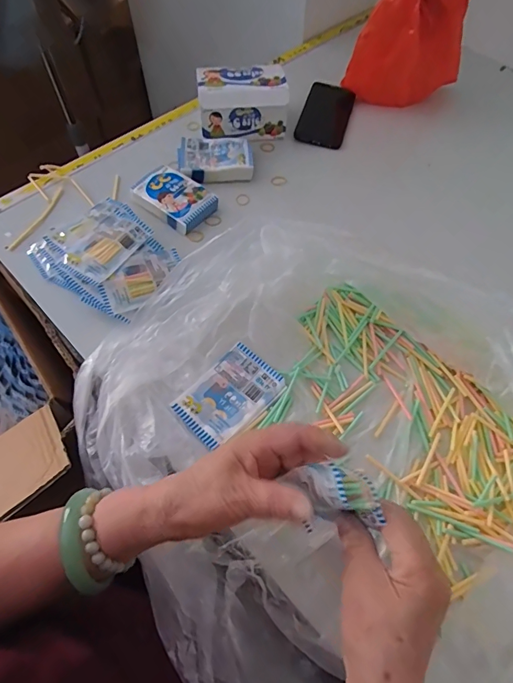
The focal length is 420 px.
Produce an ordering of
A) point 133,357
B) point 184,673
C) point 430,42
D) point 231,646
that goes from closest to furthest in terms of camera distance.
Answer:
point 184,673 < point 231,646 < point 133,357 < point 430,42

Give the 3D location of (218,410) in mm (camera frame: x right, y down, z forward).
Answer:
(-40, 71, 431)

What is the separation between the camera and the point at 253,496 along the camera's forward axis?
0.950ft

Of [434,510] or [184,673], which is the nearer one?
[184,673]

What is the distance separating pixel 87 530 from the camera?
0.988ft

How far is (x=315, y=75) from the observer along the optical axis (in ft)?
2.59

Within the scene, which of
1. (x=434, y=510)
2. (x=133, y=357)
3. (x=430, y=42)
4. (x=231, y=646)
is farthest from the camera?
(x=430, y=42)

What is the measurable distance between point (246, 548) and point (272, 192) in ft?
1.54

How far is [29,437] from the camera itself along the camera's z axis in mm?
469

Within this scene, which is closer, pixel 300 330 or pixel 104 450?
pixel 104 450

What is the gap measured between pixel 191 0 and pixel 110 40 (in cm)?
25.9

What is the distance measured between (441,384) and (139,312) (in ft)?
1.14

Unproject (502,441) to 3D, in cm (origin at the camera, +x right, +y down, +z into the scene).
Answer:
(25.0, 10.1, 42.1)

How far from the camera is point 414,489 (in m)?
0.40

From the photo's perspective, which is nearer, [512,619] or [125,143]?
[512,619]

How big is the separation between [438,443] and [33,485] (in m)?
0.40

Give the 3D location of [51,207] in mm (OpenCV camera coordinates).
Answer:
(-286, -186, 578)

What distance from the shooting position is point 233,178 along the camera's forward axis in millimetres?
607

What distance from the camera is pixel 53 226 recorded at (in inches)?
21.02

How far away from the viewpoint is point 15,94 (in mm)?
1061

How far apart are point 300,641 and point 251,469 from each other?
15.2 centimetres

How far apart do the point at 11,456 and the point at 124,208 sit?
0.33 m

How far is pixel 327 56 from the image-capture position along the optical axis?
0.81 meters
